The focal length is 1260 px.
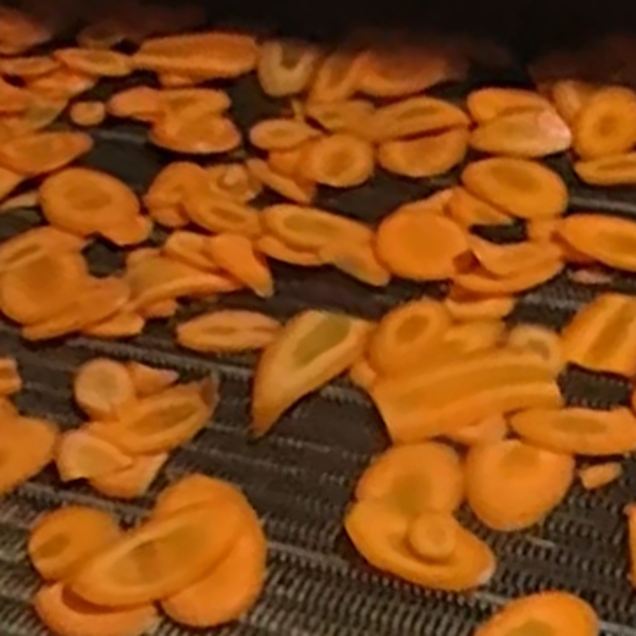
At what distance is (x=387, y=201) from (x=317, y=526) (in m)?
0.307

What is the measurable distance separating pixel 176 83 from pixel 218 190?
183 mm

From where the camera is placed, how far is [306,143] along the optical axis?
910 mm

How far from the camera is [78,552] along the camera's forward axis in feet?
1.946

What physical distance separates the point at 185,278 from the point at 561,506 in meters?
0.287

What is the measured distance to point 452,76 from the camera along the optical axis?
0.974m

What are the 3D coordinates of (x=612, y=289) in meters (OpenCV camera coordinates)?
(0.173, -0.017, 0.737)

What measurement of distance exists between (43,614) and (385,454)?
185 millimetres

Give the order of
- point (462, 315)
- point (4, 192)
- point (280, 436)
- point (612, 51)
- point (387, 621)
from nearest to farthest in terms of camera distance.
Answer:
point (387, 621)
point (280, 436)
point (462, 315)
point (4, 192)
point (612, 51)

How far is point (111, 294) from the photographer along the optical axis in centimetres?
76.3

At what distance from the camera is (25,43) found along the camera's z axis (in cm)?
108.4

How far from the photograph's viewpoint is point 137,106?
0.967 meters

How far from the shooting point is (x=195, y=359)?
0.721 meters

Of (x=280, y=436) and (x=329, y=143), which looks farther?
(x=329, y=143)

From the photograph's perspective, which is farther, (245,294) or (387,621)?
(245,294)

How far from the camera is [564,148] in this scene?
0.875 meters

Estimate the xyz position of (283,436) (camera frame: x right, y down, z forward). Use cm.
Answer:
(-1.8, 6.2, 65.4)

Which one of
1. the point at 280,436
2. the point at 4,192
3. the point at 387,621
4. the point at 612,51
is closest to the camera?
the point at 387,621

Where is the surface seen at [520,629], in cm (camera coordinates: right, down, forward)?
(8.7, 13.4, 53.3)

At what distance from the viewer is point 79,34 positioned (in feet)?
3.537

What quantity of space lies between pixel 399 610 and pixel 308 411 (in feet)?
0.471

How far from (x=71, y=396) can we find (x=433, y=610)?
0.821ft
